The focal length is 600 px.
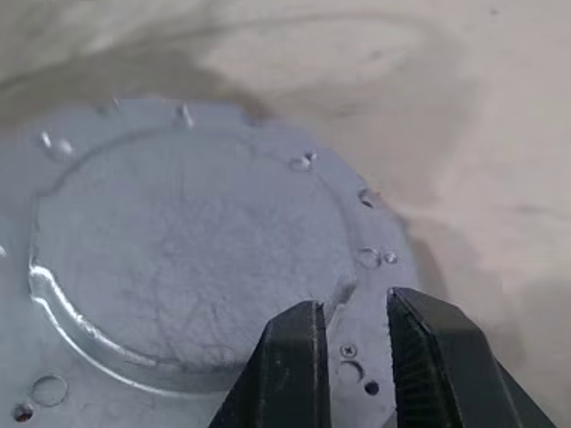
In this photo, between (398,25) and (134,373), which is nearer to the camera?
(134,373)

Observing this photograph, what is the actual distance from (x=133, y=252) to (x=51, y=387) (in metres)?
0.03

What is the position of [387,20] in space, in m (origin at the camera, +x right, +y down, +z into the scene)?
(0.040, -0.075, 0.240)

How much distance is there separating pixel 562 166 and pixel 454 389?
124 millimetres

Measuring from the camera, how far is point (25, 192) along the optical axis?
122 millimetres

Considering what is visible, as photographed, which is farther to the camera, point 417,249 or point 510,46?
point 510,46

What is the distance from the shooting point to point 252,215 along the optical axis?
11.6cm

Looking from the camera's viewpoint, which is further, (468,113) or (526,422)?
(468,113)

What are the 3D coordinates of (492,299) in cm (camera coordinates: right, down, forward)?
(5.1, 2.1, 14.5)

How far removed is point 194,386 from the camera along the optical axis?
99 mm

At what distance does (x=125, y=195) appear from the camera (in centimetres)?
11.8

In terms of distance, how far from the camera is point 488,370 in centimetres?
7.0

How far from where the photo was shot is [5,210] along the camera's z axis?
12.0 centimetres

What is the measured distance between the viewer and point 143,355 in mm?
98

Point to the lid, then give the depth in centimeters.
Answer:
[149,277], 10.6 centimeters

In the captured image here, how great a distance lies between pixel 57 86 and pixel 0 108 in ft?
0.08

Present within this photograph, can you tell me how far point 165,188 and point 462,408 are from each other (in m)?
0.07

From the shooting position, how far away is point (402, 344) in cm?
8.6
